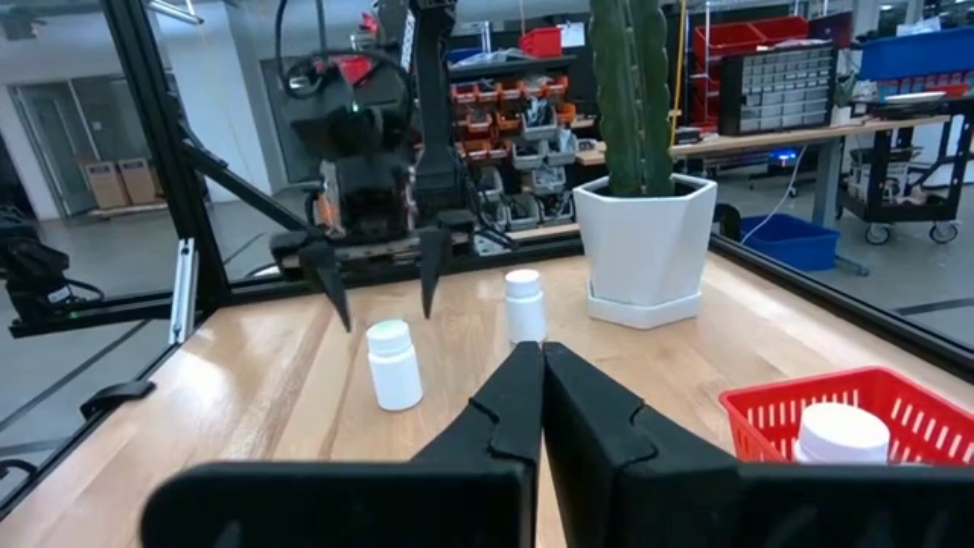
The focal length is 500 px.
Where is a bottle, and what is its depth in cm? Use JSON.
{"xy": [393, 364], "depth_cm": 41.2}
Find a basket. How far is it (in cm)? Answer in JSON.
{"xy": [932, 426], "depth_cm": 28.2}
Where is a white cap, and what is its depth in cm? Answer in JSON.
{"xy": [843, 434], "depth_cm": 23.7}
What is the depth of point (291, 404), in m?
0.454
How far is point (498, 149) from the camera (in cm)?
240.4
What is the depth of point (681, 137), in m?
2.645
